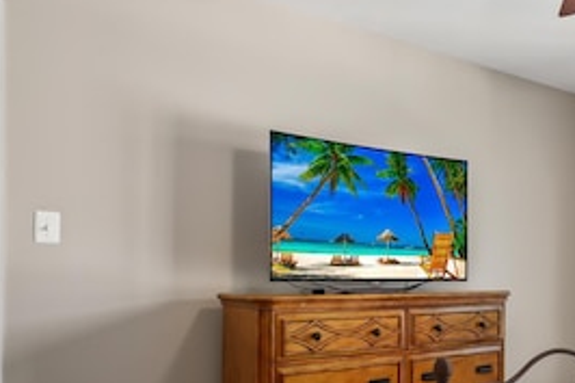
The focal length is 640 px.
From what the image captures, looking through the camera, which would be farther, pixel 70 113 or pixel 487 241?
pixel 487 241

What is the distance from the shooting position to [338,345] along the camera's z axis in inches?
113

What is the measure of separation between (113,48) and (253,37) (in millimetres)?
668

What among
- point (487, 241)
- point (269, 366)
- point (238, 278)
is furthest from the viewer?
point (487, 241)

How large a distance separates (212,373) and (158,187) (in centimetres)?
90

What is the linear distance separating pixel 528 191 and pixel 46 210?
2.92m

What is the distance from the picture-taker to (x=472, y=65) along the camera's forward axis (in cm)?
409

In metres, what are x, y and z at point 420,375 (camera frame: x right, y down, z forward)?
(0.66, 0.92, 3.07)

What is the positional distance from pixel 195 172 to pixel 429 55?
5.41 ft

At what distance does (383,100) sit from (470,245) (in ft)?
3.45

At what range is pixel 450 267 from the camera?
11.7 ft

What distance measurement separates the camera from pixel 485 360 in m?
3.26

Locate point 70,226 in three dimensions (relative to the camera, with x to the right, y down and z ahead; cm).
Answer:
(-87, 16, 295)

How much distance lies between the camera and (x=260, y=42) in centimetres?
341

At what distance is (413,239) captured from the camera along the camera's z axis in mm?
3433

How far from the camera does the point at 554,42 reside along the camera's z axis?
11.8ft

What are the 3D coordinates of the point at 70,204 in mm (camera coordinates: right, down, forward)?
(-869, 70, 2955)

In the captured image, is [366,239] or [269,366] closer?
[269,366]

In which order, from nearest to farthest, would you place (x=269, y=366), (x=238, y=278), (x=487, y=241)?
(x=269, y=366)
(x=238, y=278)
(x=487, y=241)

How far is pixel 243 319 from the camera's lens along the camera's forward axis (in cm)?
291

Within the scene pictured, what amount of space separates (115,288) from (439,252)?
1.66m

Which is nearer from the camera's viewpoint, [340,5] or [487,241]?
[340,5]

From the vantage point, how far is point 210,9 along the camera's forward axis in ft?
10.8
